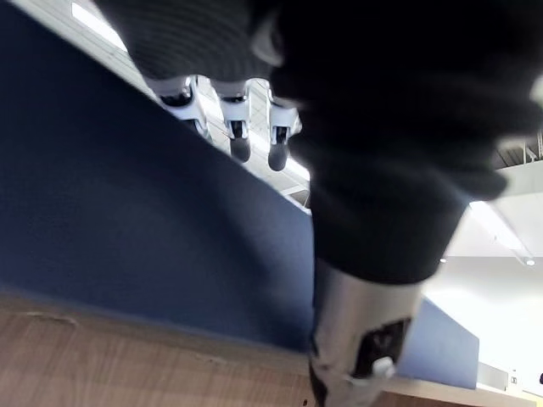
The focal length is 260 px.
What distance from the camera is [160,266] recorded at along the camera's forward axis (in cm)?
7.2

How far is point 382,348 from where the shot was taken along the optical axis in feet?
0.234

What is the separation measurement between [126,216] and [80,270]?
17mm

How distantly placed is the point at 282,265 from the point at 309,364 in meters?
0.035

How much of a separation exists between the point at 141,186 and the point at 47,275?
0.031m

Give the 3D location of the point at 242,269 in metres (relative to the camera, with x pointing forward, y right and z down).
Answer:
(0.088, -0.012, 0.020)

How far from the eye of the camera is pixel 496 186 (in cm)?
6.1

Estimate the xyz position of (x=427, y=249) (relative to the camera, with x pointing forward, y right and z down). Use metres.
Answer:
(0.060, 0.035, 0.009)

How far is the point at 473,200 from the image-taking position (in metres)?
0.062

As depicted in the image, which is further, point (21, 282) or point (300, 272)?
point (300, 272)

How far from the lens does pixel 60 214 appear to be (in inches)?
2.24

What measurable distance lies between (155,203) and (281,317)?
5.8cm

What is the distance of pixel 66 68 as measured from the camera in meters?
0.056

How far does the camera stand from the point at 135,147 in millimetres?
65

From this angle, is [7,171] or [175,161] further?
[175,161]

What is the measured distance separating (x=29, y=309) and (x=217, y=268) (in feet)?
0.173

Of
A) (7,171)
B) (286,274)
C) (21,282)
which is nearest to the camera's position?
(7,171)

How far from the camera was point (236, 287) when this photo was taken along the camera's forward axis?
0.086 metres

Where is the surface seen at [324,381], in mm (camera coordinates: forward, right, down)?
(78, 14, 53)

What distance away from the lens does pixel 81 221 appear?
6.1cm

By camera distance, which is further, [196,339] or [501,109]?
[196,339]

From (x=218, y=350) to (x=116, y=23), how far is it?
0.101m

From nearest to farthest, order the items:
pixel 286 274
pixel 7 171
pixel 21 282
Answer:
1. pixel 7 171
2. pixel 21 282
3. pixel 286 274
